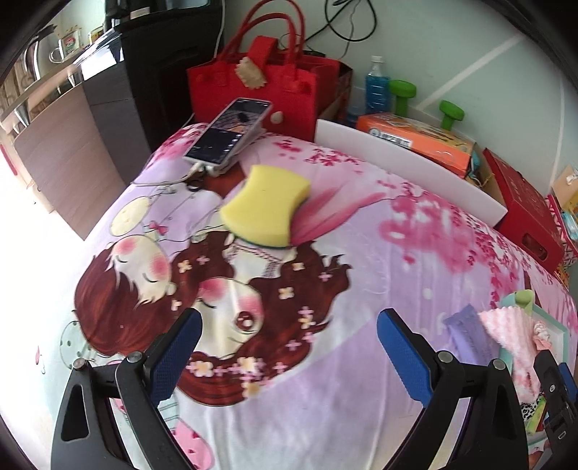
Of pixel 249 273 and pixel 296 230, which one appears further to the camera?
pixel 296 230

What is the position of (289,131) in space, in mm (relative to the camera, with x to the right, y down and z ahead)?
(2, -226, 386)

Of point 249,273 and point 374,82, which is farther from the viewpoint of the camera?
point 374,82

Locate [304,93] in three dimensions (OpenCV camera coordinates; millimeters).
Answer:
(28, -261, 306)

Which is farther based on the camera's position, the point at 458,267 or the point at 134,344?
the point at 458,267

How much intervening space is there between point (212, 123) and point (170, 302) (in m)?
0.285

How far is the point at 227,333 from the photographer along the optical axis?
0.190m

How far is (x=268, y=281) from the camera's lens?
21.6 centimetres

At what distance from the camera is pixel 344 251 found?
24.0 centimetres

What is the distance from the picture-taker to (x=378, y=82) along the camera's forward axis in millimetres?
409

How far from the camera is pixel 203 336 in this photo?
18.7 cm

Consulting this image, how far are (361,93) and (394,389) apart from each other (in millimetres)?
663

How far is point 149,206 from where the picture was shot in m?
0.237

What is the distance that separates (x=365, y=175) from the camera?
312 mm

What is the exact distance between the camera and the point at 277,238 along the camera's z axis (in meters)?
0.224

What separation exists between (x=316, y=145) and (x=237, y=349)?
1.090ft

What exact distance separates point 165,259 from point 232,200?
0.097 meters
